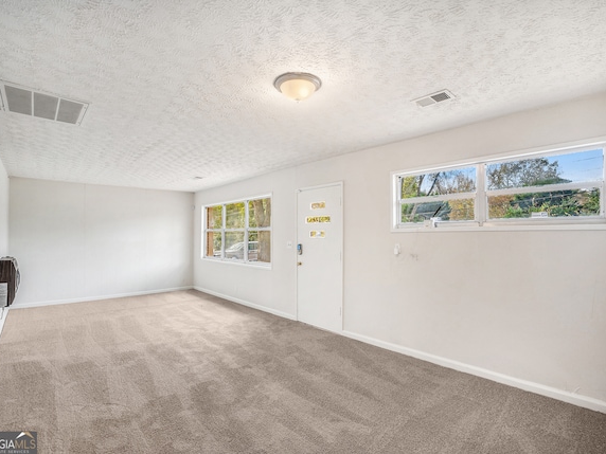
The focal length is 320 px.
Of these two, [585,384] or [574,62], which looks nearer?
[574,62]

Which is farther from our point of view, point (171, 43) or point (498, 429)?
point (498, 429)

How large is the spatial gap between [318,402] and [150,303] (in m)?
5.01

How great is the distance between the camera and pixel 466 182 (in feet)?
11.0

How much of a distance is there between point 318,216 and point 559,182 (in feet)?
9.45

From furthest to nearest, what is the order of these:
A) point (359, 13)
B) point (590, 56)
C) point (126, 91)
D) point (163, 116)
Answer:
point (163, 116) → point (126, 91) → point (590, 56) → point (359, 13)

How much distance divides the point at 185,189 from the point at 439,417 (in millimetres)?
6949

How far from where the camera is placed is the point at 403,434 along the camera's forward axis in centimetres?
224

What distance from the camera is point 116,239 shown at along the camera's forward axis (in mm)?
7131

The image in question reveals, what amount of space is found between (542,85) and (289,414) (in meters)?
3.13

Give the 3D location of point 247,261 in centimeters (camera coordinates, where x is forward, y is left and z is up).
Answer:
(643, 110, -69)

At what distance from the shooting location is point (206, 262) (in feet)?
25.3

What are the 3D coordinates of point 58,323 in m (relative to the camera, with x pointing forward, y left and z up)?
(5.08, 3.78, -1.49)

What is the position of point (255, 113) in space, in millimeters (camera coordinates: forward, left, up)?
(3000, 435, 1048)

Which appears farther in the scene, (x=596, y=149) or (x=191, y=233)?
(x=191, y=233)

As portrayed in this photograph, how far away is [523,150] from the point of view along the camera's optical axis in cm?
288

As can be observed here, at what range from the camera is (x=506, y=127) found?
2.99 metres

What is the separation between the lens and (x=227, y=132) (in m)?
3.55

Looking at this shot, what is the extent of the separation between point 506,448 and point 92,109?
4.12 metres

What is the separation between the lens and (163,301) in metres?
6.73

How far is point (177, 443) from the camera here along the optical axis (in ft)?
7.01

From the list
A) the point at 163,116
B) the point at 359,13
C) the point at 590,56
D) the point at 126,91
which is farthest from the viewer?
the point at 163,116

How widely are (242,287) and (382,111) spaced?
4598 mm
